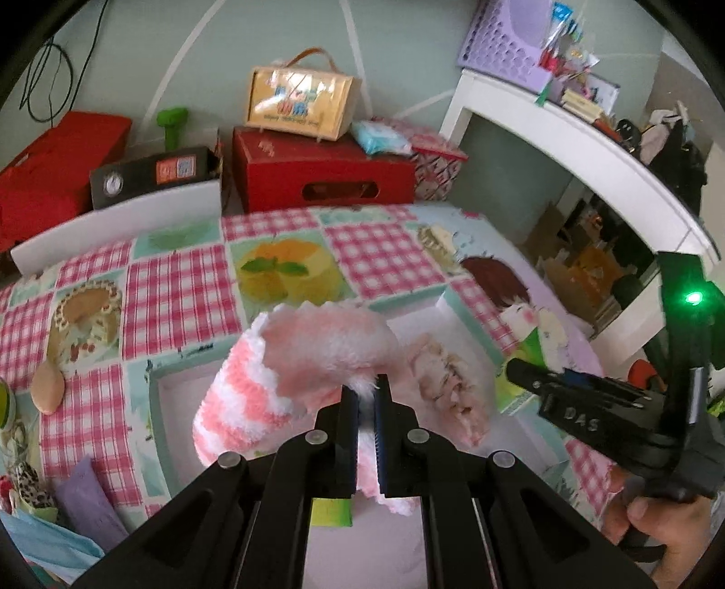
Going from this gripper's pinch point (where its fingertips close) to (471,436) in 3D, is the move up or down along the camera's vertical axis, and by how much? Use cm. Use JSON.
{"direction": "down", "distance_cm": 6.1}

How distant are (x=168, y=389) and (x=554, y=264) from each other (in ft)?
2.44

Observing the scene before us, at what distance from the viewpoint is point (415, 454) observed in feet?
0.23

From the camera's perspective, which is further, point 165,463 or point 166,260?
point 166,260

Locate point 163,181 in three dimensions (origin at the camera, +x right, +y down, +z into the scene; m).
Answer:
(-0.257, -0.169, 0.266)

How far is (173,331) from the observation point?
0.666ft

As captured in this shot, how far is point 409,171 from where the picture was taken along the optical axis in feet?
1.60

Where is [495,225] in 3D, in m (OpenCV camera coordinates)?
(0.659, -0.422, 1.203)

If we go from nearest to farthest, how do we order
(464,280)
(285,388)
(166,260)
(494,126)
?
(285,388) < (166,260) < (464,280) < (494,126)

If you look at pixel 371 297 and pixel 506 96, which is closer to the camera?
pixel 371 297

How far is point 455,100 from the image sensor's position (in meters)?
0.55

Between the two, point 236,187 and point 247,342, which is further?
point 236,187

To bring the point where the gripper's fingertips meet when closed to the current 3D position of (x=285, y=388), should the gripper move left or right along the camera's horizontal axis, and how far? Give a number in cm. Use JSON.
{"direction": "left", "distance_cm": 2.7}

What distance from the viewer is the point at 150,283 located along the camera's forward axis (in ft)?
0.73

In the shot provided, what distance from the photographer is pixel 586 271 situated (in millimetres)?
1056

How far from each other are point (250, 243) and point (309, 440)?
0.868ft

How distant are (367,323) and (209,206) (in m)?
0.32

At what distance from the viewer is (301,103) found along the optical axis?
0.39 meters

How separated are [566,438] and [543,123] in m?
0.57

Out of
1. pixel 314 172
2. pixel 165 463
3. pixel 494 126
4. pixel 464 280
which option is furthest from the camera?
pixel 494 126

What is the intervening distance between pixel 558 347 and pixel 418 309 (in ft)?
0.67

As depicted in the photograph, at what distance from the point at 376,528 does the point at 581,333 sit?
0.40 metres

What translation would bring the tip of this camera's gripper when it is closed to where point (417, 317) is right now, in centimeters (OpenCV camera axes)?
(5.6, -2.9, 14.7)

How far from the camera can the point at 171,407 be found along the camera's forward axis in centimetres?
16.1

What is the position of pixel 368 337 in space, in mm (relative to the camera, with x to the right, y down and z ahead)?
(3, 10, 114)

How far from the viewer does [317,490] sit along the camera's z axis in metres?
0.06

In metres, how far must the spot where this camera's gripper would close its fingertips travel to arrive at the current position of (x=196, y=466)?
0.13
